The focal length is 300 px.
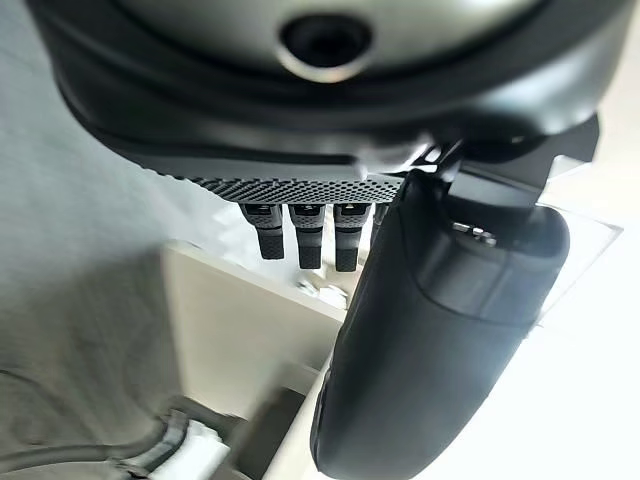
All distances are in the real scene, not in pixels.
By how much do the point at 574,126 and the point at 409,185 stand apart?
0.03m

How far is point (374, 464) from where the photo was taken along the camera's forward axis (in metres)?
0.07

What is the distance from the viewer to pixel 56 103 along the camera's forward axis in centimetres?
63.0

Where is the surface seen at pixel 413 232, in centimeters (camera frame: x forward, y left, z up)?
(5.4, -1.4, 0.4)

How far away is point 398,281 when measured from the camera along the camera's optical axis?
0.06 metres

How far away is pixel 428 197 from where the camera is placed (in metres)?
0.05

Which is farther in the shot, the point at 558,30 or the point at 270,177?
the point at 270,177

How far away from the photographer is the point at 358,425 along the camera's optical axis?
0.224 feet

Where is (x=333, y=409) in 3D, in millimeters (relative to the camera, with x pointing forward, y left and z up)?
(73, 0, -37)

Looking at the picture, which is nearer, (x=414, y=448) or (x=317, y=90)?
(x=317, y=90)

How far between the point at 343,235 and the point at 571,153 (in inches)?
4.62

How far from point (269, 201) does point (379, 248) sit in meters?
0.07

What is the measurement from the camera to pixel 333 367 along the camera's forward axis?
74 mm

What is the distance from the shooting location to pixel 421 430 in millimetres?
65

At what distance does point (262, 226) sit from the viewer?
16.3 cm

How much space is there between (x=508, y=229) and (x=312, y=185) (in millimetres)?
53

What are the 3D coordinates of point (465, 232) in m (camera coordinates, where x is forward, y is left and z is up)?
(0.053, -0.023, 0.004)

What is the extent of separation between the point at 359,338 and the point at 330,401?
2.2 cm

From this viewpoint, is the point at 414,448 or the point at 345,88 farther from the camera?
the point at 414,448

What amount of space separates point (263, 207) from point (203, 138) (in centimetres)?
9.0

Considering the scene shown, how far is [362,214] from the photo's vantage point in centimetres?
14.7
